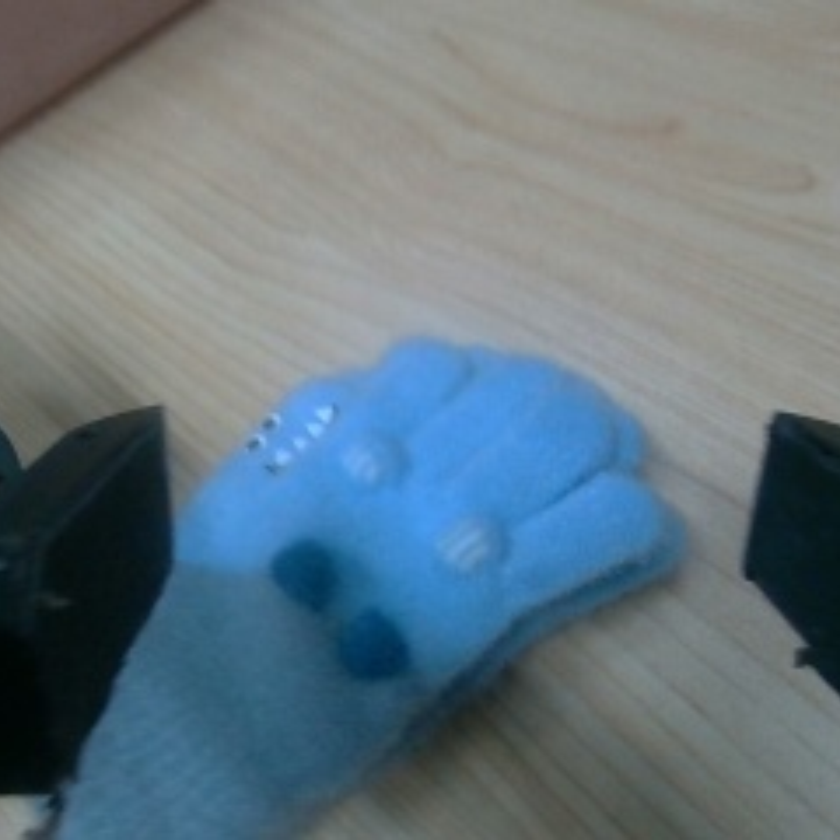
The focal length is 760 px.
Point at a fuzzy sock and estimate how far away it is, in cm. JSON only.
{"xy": [428, 516], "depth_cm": 15.3}
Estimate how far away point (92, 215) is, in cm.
25.2
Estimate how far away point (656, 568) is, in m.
0.15
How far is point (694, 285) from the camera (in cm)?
19.5
